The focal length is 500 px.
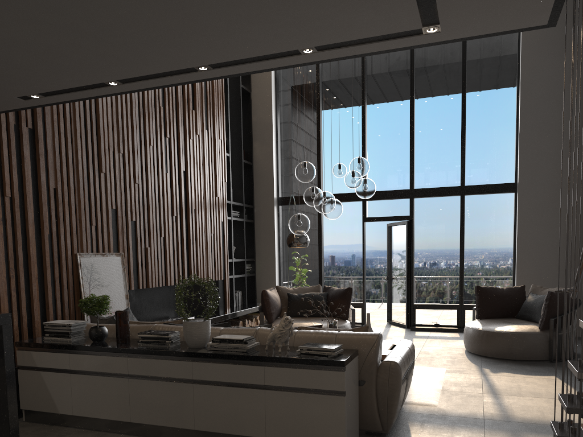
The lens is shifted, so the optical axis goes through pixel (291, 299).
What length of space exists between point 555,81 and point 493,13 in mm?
6274

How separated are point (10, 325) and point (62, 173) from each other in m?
3.21

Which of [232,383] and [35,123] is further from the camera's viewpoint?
[35,123]

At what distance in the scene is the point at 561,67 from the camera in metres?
7.75

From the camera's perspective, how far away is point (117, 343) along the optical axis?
404cm

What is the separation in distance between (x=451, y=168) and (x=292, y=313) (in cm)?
382

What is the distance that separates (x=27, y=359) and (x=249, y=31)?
317 centimetres

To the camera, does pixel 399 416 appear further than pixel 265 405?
Yes

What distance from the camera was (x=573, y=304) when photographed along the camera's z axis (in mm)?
2370

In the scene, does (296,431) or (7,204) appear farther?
(7,204)

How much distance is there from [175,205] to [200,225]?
0.72 m

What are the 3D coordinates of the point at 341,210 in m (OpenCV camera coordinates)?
(0.56, -0.99, 5.54)

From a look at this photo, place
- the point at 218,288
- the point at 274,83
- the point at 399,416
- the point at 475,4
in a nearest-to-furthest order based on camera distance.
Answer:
the point at 475,4 < the point at 399,416 < the point at 218,288 < the point at 274,83

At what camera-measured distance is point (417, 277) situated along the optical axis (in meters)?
9.05

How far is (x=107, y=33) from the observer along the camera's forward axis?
9.13 feet

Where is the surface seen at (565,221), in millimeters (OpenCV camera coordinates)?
(4347, -1239, 7918)

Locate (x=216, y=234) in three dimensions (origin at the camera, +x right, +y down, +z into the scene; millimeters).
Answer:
(-1209, -1040, 7983)

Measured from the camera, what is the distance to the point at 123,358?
3.87 metres

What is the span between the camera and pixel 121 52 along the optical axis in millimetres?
3048

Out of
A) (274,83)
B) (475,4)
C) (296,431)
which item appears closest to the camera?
(475,4)

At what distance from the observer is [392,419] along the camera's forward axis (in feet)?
12.1

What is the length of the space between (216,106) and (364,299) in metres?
4.24

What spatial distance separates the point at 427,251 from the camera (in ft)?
29.4
